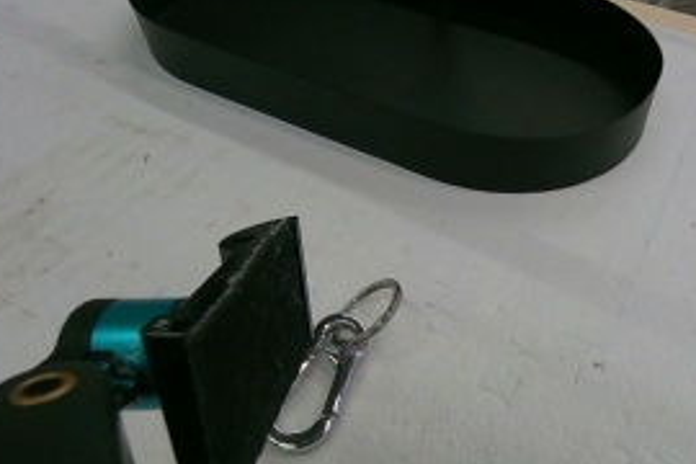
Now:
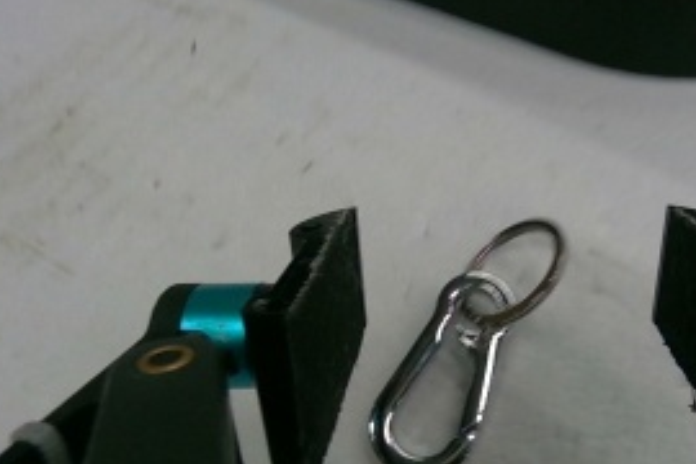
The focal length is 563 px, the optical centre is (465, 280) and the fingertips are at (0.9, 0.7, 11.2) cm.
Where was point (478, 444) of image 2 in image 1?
[336, 428]
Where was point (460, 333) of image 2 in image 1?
[329, 353]
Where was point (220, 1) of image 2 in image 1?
[170, 125]
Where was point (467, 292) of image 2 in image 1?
[337, 326]
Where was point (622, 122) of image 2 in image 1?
[458, 219]
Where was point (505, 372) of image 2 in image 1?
[361, 381]
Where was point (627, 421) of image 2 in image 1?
[441, 412]
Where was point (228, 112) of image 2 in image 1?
[170, 204]
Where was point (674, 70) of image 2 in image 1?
[494, 187]
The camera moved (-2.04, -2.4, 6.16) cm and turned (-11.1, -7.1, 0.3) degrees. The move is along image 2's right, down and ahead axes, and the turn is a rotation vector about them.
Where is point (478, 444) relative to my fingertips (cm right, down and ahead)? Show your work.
Match in image 1: (336, 428)
Lens distortion: small
Without the rotation = (336, 428) rotated by (11.1, 7.1, -0.3) degrees = (411, 314)
Shift in y = 314 - 444 = -130 px
Pixels from centre = 314 - 280 = 34 px
Depth = (focal length * move down - pixels from centre * move ahead) / shift = (563 * (-2.4) - 34 * 6.16) / (-130) = (-1351.2 - 209.44) / (-130) = -1560.64 / (-130) = 12.0 cm
Right of the camera = (x - centre x) * depth / focal length = (478 - 465) * 12.0 / 563 = 0.3 cm
Down from the camera = (y - centre y) * depth / focal length = (444 - 280) * 12.0 / 563 = 3.5 cm
From the fingertips = (right, down, depth) - fingertips = (0.3, 3.5, 12.0) - (0.9, 0.7, 11.2) = (-0.6, 2.8, 0.8) cm
Between the fingers? no
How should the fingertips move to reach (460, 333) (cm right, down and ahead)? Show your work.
Match in image 1: (329, 353)
Lens distortion: small
Without the rotation = (329, 353) rotated by (11.1, 7.1, -0.3) degrees = (402, 243)
Shift in y = 243 - 333 = -90 px
Pixels from centre = 243 - 280 = -37 px
Depth = (focal length * move down - pixels from centre * move ahead) / shift = (563 * (-2.4) - (-37) * 6.16) / (-90) = (-1351.2 - (-227.92)) / (-90) = -1123.28 / (-90) = 12.5 cm
Right of the camera = (x - centre x) * depth / focal length = (460 - 465) * 12.5 / 563 = -0.1 cm
Down from the camera = (y - centre y) * depth / focal length = (333 - 280) * 12.5 / 563 = 1.2 cm
From the fingertips = (right, down, depth) - fingertips = (-0.1, 1.2, 12.5) - (0.9, 0.7, 11.2) = (-1.0, 0.5, 1.3) cm
Between the fingers? maybe
